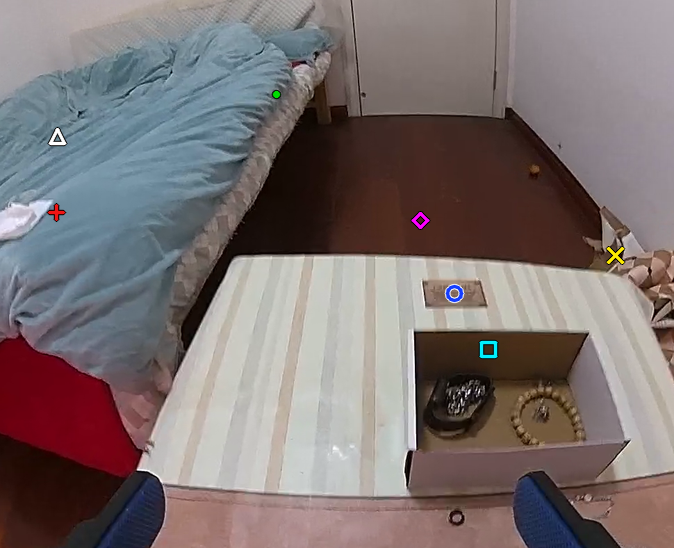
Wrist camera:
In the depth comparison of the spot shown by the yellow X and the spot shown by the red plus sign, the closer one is the spot shown by the red plus sign.
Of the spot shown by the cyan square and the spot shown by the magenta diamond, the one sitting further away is the spot shown by the magenta diamond.
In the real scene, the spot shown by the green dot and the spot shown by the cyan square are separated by 95.3 centimetres, point to point.
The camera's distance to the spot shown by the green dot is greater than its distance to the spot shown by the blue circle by 57.9 centimetres.
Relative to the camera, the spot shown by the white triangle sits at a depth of 119.6 centimetres.
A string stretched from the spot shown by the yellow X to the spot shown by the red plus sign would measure 114.7 centimetres.
